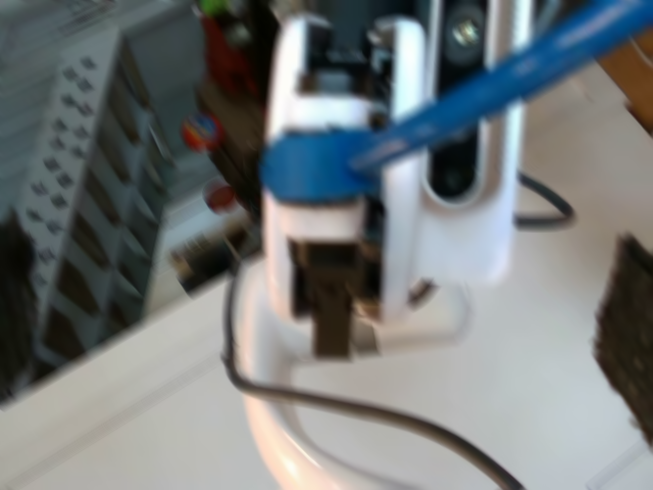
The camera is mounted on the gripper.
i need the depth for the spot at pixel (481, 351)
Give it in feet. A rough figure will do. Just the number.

5

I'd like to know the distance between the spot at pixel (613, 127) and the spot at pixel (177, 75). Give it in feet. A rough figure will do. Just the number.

10

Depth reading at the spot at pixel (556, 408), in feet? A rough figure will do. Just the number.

5

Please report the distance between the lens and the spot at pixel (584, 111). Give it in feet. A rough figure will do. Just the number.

7

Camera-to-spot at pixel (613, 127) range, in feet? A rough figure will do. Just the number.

7

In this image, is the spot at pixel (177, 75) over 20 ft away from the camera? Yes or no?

no

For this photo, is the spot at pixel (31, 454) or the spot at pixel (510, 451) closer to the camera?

spot at pixel (31, 454)

